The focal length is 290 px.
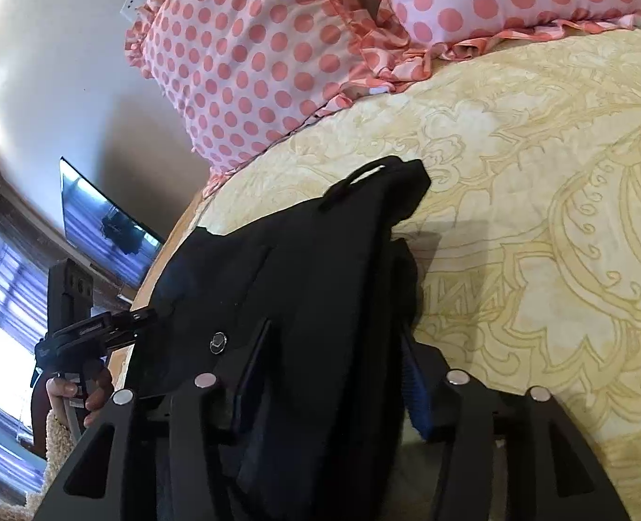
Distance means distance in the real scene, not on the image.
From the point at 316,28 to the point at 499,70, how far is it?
0.24m

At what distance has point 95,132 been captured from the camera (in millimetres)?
764

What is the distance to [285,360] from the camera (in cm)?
10.5

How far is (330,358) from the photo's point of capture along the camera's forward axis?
92 mm

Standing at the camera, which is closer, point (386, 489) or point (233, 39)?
point (386, 489)

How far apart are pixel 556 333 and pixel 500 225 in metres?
0.06

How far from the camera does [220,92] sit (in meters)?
0.41

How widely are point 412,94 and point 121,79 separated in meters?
0.80

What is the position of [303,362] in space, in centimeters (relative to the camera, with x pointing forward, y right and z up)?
(9.9, -0.6, -3.6)

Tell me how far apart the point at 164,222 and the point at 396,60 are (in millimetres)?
1178

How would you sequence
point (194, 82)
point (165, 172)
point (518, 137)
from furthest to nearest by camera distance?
point (165, 172) → point (194, 82) → point (518, 137)

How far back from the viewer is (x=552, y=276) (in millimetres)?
85

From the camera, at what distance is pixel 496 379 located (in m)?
0.08

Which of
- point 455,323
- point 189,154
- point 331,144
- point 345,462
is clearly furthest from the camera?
point 189,154

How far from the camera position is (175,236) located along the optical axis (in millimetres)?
634

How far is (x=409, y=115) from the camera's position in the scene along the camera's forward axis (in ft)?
0.73

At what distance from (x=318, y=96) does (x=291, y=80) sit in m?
0.05

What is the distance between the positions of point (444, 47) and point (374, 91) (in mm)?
98

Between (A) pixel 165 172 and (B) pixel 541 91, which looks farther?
(A) pixel 165 172

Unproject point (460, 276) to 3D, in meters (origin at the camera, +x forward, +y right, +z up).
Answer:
(0.118, 0.062, -0.008)

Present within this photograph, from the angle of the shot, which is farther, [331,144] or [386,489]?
[331,144]

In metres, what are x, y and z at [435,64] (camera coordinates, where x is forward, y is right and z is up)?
(0.246, 0.123, 0.212)

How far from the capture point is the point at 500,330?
91 millimetres
